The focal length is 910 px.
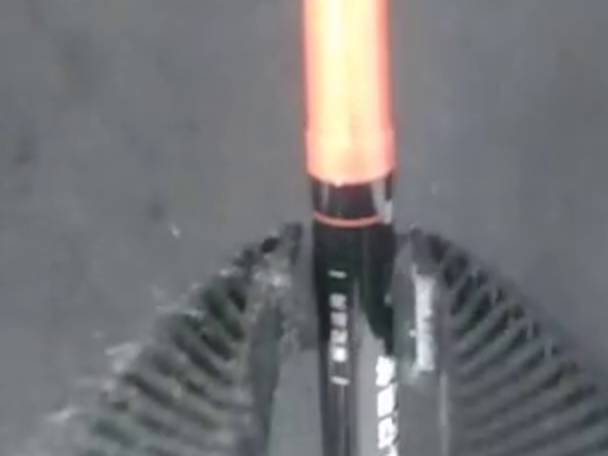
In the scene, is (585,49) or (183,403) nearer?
(183,403)

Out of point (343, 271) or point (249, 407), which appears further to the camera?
point (343, 271)

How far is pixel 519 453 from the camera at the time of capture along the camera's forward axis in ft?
0.30

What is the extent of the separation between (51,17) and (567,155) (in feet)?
0.33

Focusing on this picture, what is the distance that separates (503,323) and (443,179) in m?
0.07

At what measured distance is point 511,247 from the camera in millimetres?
180

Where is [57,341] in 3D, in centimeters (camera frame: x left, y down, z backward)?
(4.8, 2.2, -19.1)

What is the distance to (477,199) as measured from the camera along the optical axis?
0.18 meters

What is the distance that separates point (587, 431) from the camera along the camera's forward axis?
0.303 ft

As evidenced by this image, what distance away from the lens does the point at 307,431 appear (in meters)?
0.19

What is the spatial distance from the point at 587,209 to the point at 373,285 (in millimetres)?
71

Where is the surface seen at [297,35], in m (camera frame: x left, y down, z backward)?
(0.002, -0.036, -0.168)

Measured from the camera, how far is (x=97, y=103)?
0.17 m

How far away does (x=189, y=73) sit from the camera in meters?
0.17

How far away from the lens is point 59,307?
188 millimetres

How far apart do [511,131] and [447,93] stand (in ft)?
0.05

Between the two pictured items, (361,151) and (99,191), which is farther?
(99,191)

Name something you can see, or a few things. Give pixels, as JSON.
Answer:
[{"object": "marker", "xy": [347, 67]}]
